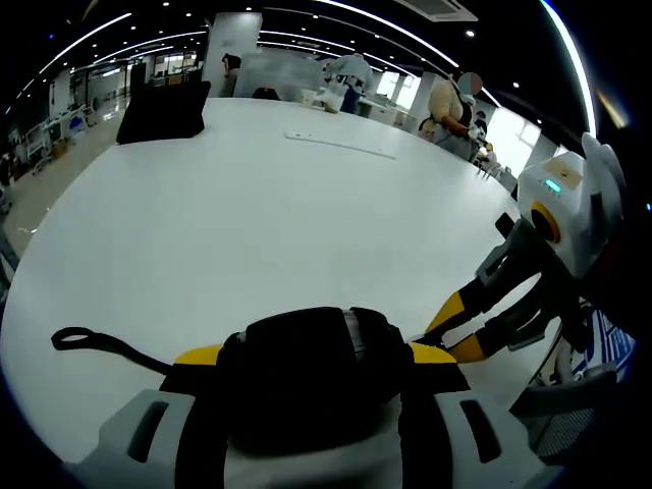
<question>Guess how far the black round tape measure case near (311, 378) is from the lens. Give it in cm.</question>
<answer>6.3 cm, roughly.</answer>
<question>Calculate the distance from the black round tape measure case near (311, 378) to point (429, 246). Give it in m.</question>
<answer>Roughly 0.270 m.</answer>
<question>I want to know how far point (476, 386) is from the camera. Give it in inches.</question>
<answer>5.5 in, roughly.</answer>
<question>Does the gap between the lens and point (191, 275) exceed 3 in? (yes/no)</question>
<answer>yes</answer>
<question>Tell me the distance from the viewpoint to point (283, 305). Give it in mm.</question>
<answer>Approximately 166 mm.</answer>
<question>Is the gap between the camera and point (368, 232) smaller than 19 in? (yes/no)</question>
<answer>yes</answer>
